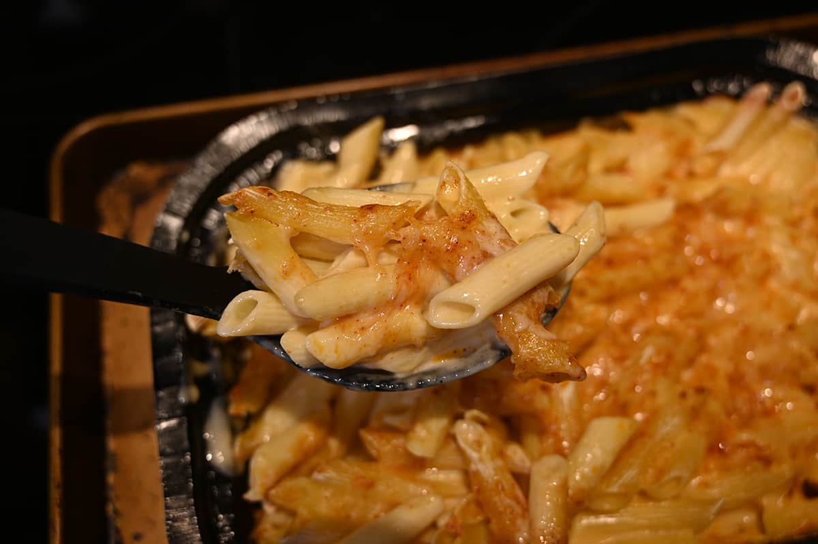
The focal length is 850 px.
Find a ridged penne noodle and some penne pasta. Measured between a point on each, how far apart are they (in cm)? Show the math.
Ridged penne noodle: at (320, 216), depth ≈ 24.2 cm
Penne pasta: at (504, 277), depth ≈ 23.3 cm
Difference across the image ≈ 5.4 cm
Depth difference = 24.2 − 23.3 = 0.9 cm
Distance = √(difference across the image² + depth difference²) = √(5.4² + 0.9²) = 5.5 cm
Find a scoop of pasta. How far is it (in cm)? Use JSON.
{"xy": [401, 273], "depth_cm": 23.9}
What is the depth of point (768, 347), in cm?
30.2
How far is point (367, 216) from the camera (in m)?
0.239
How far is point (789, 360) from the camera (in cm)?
30.2
